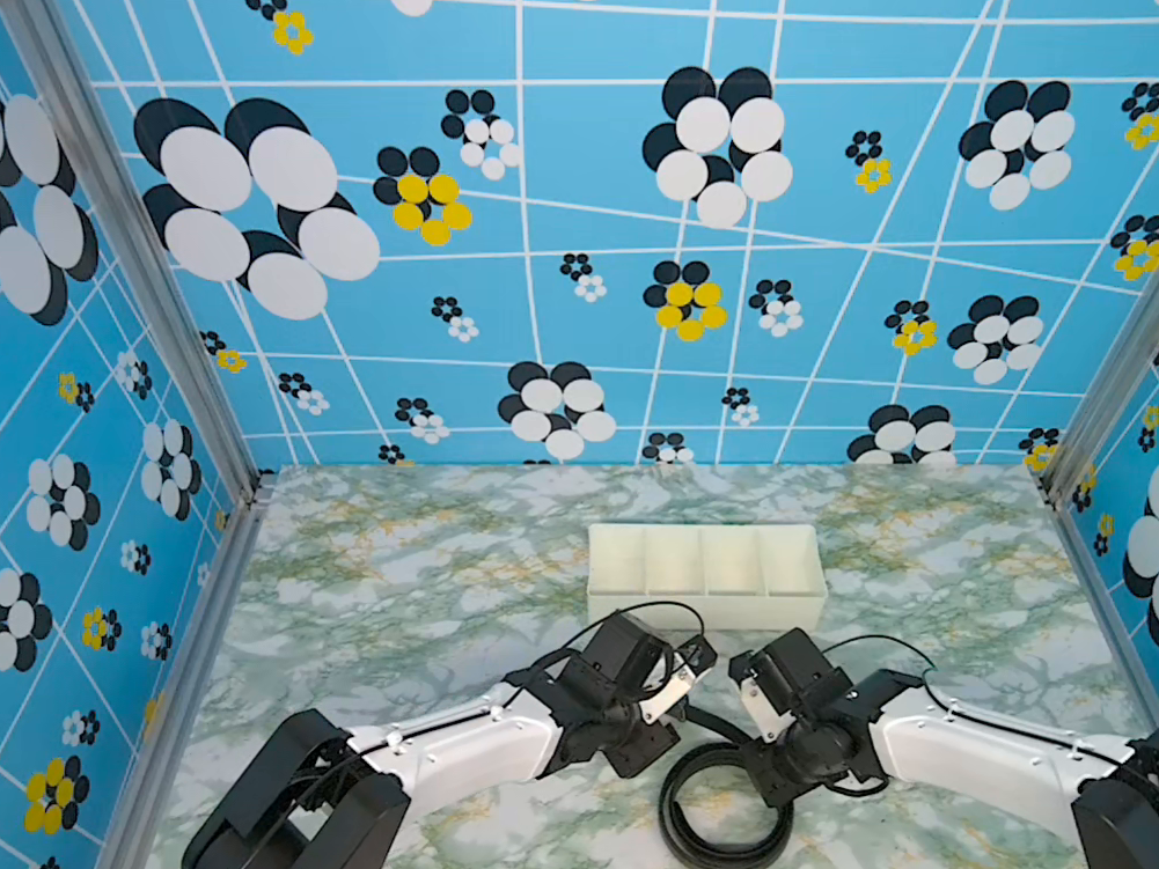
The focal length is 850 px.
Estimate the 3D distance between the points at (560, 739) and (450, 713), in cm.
9.8
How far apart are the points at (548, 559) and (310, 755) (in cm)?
67.1
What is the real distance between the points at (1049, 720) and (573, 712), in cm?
63.7
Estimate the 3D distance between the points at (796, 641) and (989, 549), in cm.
54.0
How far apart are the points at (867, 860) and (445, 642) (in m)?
0.544
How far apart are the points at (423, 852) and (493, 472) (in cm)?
55.9
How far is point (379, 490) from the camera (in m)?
1.227
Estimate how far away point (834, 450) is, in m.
1.245
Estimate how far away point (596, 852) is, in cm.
89.0
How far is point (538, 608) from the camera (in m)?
1.101
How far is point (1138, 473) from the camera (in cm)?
107.2
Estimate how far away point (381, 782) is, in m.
0.492
